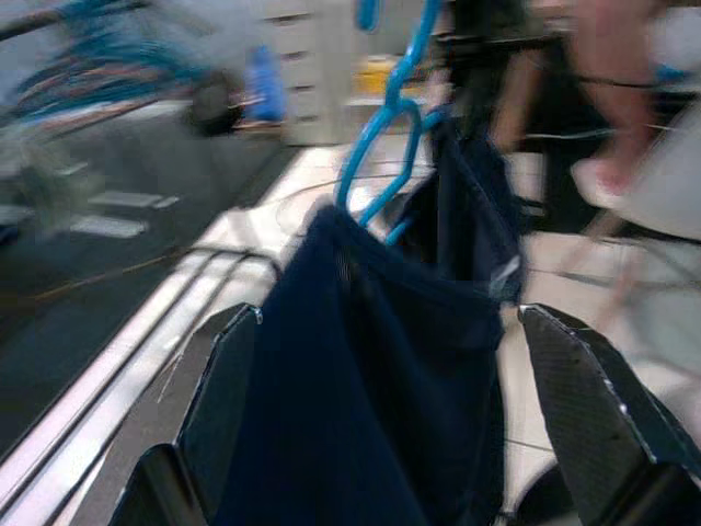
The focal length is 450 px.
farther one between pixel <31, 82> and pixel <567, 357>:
Pixel <31, 82>
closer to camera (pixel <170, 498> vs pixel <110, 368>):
Pixel <170, 498>
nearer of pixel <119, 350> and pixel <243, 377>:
Pixel <243, 377>
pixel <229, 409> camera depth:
8 cm
